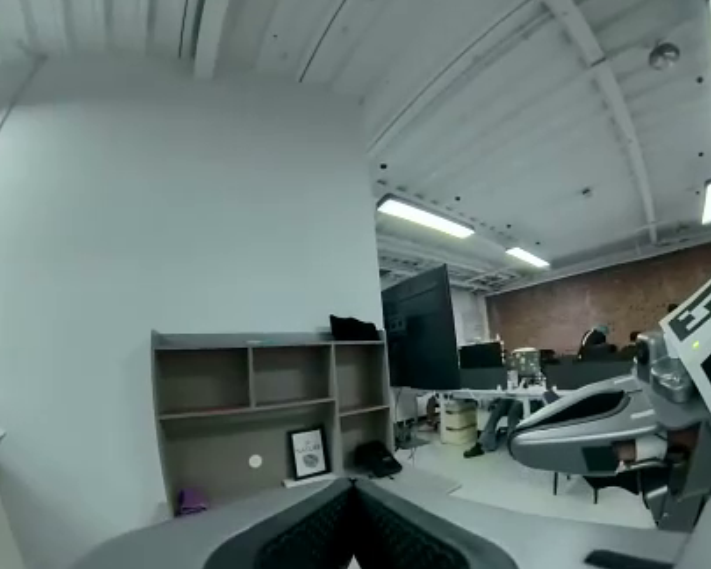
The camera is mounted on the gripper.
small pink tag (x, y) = no small pink tag visible
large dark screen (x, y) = 420,331
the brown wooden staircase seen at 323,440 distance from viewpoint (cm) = not in this picture
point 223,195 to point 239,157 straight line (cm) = 22.6
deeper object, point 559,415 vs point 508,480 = point 508,480
